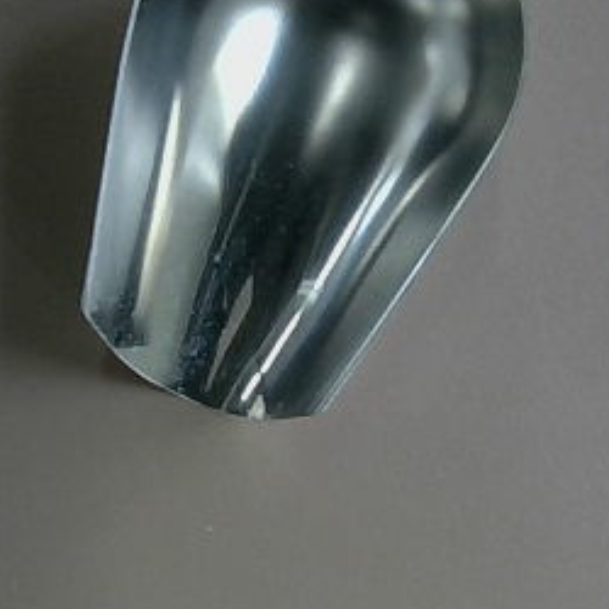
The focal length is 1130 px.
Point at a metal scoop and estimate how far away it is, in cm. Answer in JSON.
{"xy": [325, 45], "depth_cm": 30.0}
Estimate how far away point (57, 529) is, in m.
0.320
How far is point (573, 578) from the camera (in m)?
0.325
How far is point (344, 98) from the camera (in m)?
0.300
